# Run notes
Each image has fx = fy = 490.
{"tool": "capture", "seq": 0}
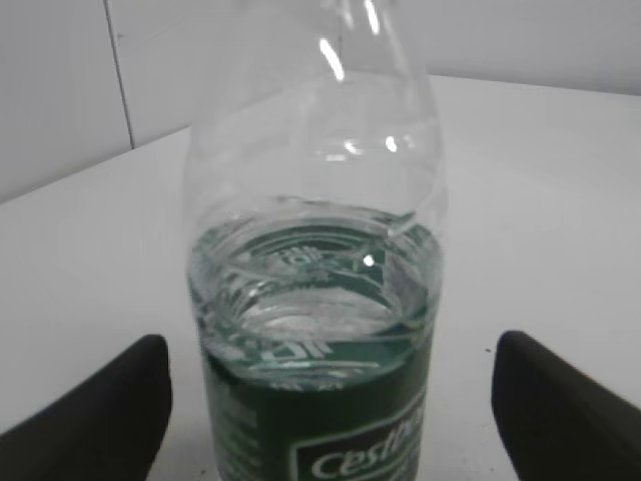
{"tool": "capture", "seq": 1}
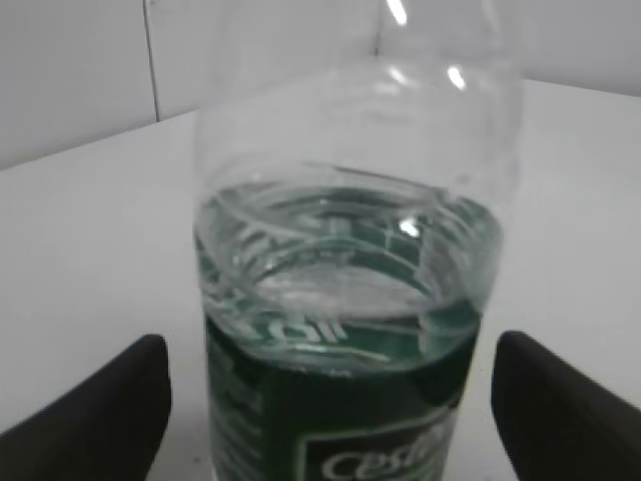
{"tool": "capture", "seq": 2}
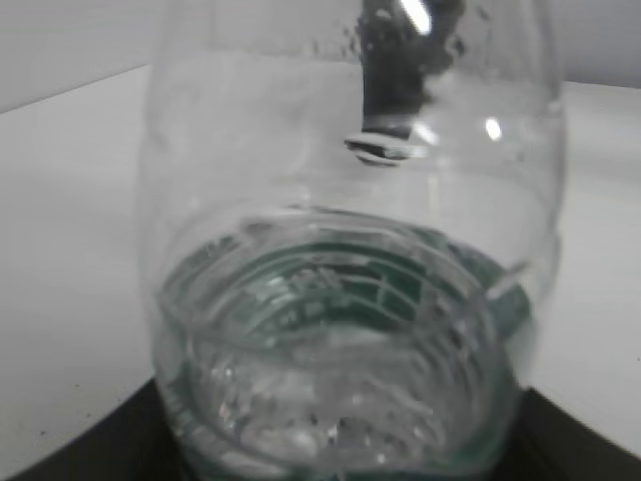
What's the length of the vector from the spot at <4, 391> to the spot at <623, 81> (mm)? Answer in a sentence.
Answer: The straight-line distance between the spot at <4, 391> and the spot at <623, 81> is 642 mm.
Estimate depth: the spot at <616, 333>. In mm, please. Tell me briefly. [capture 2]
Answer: The depth of the spot at <616, 333> is 202 mm.
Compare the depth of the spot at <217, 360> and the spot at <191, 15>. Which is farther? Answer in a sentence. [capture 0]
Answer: Between the spot at <217, 360> and the spot at <191, 15>, the object deeper in the scene is the spot at <191, 15>.
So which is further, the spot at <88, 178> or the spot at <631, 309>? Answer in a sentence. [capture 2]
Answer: Of the spot at <88, 178> and the spot at <631, 309>, the more distant from the viewpoint is the spot at <88, 178>.
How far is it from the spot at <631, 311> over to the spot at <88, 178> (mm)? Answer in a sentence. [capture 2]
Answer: The 3D distance between the spot at <631, 311> and the spot at <88, 178> comes to 306 mm.
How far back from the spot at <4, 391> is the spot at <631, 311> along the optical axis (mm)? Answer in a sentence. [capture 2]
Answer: The camera's distance to the spot at <631, 311> is greater than its distance to the spot at <4, 391> by 45 mm.
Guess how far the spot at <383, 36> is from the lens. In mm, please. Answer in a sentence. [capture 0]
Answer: The camera sees the spot at <383, 36> at a depth of 656 mm.
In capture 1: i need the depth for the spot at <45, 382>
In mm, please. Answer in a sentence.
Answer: Measured from the camera, the spot at <45, 382> is 166 mm away.
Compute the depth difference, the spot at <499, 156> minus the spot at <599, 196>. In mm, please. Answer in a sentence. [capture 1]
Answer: From the viewpoint, the spot at <499, 156> is farther than the spot at <599, 196> by approximately 53 mm.
